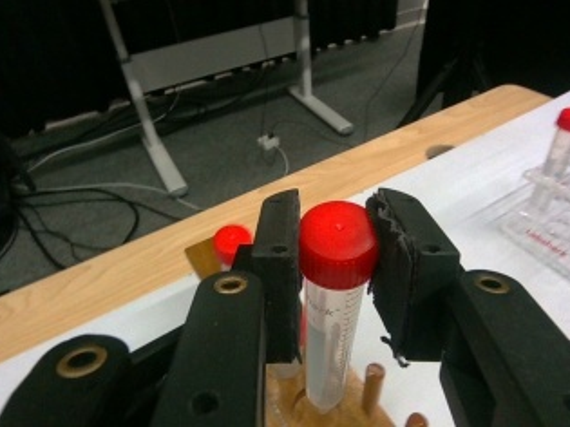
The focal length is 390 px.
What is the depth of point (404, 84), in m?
2.009
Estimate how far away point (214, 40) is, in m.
1.584
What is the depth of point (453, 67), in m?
1.483
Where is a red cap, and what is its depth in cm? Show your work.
Location: (339, 241)
Edges: (338, 201), (338, 288)
Size in the image = 288 - 201 = 87 px
True size ~ 1.9 cm
Distance = focal length * true size / size in the image = 390 * 1.9 / 87 = 8.5 cm
